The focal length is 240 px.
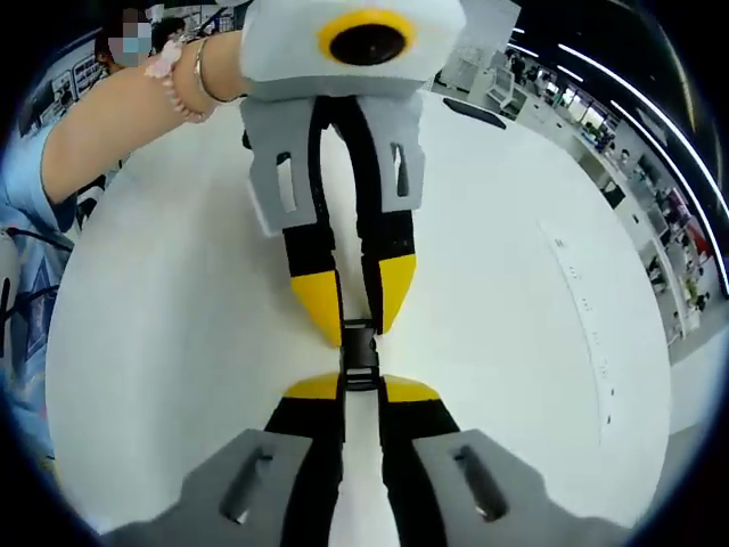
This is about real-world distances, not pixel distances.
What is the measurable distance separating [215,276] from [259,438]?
0.400 feet

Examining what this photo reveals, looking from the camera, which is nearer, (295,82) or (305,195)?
(295,82)

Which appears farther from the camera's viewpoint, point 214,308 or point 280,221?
point 214,308

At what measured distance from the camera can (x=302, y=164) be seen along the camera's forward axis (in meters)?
0.097

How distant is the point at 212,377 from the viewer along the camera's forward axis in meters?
0.109

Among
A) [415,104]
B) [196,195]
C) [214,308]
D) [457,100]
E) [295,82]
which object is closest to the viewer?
[295,82]

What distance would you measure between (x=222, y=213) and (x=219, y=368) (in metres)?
0.122

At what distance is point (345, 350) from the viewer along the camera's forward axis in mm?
131

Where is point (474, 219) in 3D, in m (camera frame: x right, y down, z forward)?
(0.106, -0.051, 0.209)

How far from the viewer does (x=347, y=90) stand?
83mm

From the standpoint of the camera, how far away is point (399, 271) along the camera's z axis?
0.127 m

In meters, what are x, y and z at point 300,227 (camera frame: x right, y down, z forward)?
(-0.030, -0.021, 0.108)

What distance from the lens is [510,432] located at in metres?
0.114

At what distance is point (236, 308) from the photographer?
0.133m

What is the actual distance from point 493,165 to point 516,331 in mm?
246

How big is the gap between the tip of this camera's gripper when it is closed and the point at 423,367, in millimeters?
25

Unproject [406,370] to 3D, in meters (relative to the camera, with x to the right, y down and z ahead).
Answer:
(0.024, 0.057, 0.130)

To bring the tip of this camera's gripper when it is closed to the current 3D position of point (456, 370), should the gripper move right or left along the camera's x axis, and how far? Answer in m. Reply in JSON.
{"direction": "right", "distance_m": 0.046}

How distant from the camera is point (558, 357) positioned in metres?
0.147

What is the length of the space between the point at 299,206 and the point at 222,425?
12.5cm

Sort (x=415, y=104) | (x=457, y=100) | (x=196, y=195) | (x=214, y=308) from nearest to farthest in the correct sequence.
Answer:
1. (x=415, y=104)
2. (x=214, y=308)
3. (x=196, y=195)
4. (x=457, y=100)

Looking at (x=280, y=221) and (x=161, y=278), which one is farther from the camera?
(x=161, y=278)

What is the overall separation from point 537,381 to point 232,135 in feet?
1.323

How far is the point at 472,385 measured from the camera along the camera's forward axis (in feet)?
0.426

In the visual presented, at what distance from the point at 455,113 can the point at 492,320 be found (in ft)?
1.417

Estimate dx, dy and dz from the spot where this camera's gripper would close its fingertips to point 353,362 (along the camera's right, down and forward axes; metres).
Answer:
(-0.017, -0.004, 0.001)

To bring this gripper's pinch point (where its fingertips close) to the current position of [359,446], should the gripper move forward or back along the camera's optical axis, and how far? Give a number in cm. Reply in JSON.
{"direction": "back", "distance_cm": 2.3}
